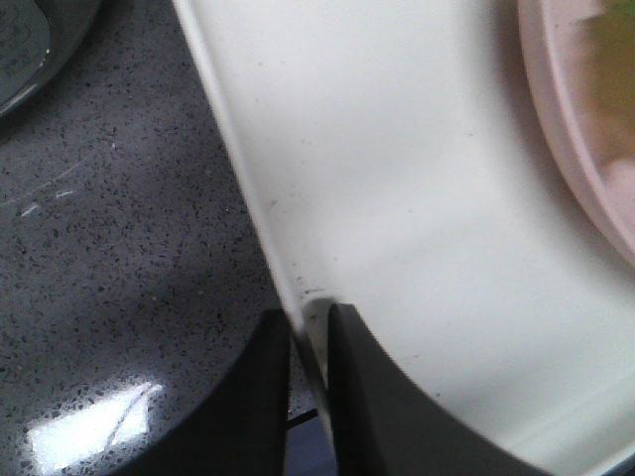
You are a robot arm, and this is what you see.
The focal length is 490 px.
The point at (119,210) lies at roughly 25.2cm from the camera.
The plate near (585,149) sits 12.4cm from the camera.
By my estimate, the point at (617,171) is 13.5cm from the camera.
Between the point at (129,281) and the point at (379,102), the nearer to the camera turns out to be the point at (379,102).
Between the point at (525,117) and the point at (256,446), the one closer to the camera is the point at (256,446).
The distance from the camera to the point at (585,90) is 13.7cm.
The distance of the point at (129,281) from the point at (379,102) is about 17.5cm.
